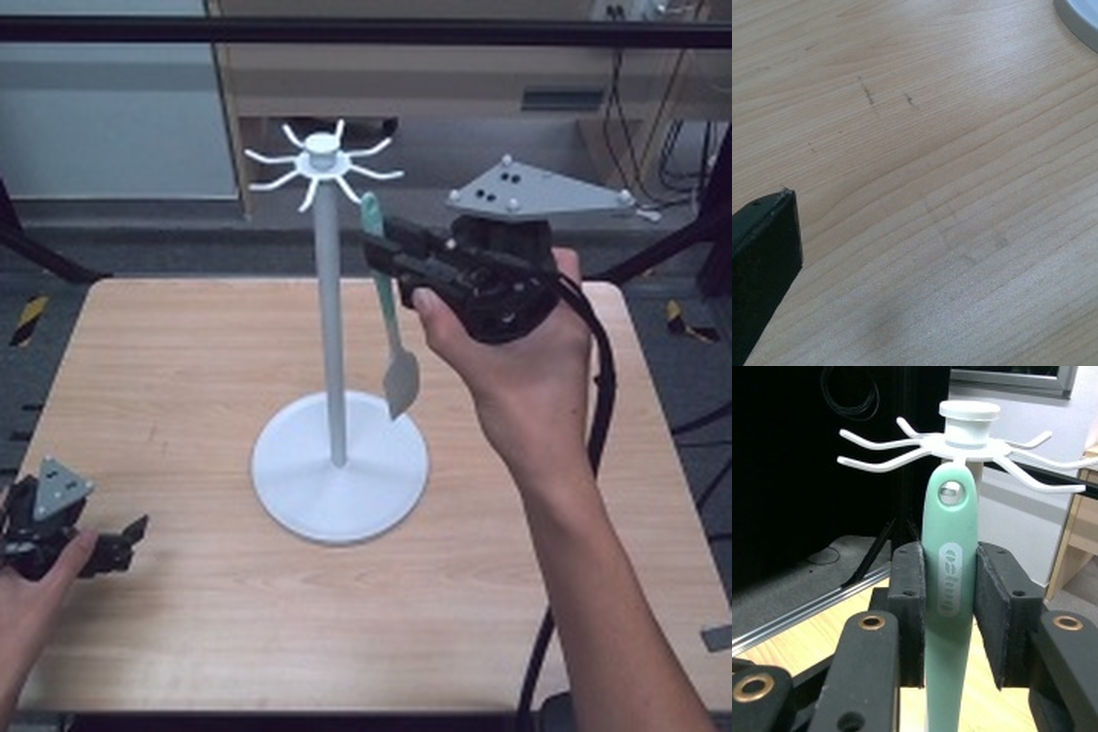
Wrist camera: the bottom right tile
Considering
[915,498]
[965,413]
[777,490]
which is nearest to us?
[965,413]

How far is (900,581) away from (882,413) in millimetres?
1688

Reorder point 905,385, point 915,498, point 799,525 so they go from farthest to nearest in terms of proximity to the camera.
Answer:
point 915,498 > point 799,525 > point 905,385

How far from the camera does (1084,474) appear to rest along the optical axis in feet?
4.311

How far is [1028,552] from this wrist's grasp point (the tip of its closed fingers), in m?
1.603

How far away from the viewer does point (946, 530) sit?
9.6 centimetres

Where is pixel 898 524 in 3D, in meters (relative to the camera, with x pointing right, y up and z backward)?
(-0.082, 0.131, -1.729)

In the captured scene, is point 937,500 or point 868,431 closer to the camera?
point 937,500

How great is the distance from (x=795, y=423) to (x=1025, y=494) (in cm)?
105.6

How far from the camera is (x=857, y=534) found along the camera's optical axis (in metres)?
1.949

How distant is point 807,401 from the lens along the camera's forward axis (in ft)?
4.557

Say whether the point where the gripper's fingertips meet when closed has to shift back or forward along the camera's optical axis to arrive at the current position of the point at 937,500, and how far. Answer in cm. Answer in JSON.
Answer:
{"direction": "back", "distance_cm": 1.8}

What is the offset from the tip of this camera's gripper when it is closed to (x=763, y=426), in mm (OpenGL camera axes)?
(-602, 486, -1185)

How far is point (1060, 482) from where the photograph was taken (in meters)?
1.071

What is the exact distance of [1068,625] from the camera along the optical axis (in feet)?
0.225

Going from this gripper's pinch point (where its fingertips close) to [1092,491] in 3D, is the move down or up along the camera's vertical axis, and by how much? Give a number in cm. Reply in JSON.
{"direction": "up", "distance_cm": 18.2}

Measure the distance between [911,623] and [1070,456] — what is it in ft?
4.778

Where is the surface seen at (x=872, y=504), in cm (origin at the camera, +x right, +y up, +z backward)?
(-24.1, 26.0, -192.5)

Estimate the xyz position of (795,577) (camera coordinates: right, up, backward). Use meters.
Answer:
(-0.628, -0.148, -1.752)

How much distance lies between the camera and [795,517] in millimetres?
1587

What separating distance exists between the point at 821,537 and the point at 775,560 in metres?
0.261

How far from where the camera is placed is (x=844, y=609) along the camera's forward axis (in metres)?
0.664

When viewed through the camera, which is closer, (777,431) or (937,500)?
(937,500)

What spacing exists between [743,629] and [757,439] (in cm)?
78.9

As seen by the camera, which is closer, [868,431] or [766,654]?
[766,654]

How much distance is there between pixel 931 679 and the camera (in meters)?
0.138

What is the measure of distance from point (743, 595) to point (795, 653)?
47.71 inches
